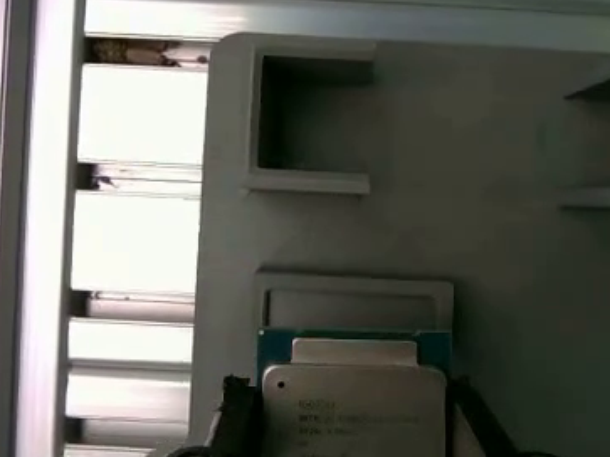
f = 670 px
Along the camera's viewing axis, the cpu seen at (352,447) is 0.153 m out.
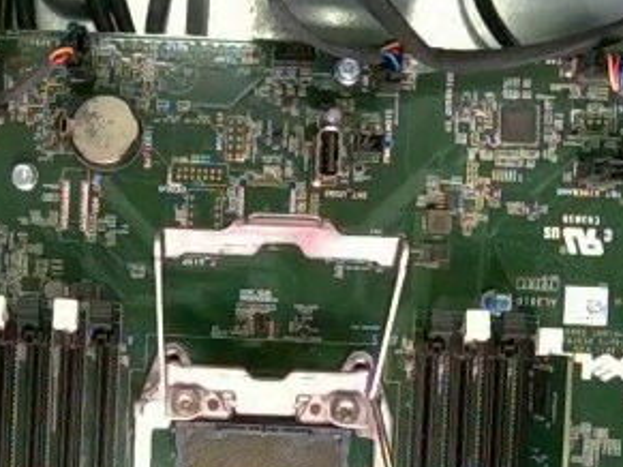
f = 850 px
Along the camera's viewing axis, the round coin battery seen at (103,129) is 0.246 m out.
